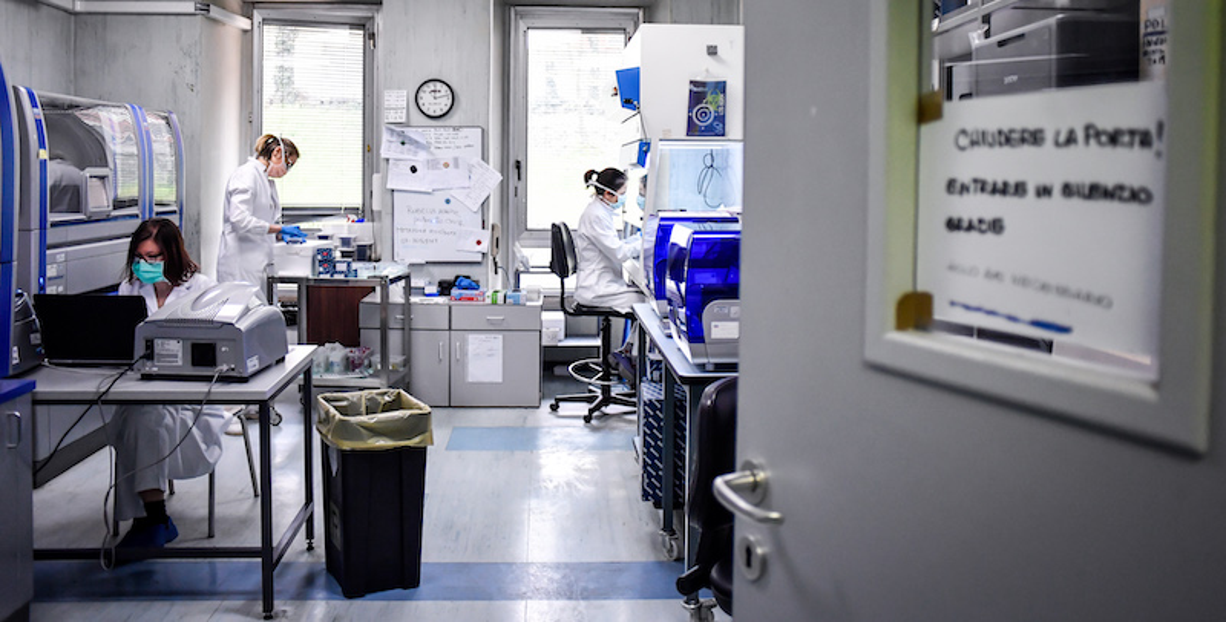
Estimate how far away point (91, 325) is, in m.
3.176
